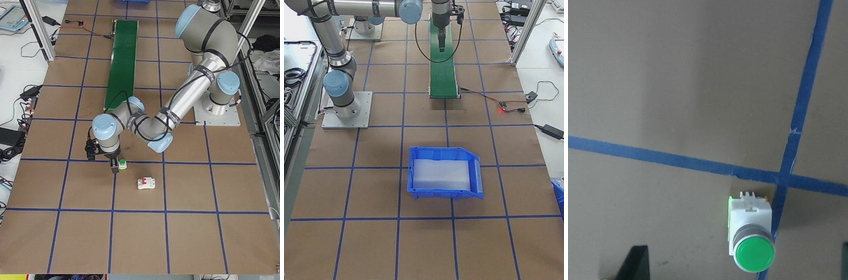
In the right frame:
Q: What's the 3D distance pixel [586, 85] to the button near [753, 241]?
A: 16.7 cm
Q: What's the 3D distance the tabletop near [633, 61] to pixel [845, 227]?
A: 21.8 cm
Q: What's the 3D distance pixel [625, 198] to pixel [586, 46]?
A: 12.3 cm
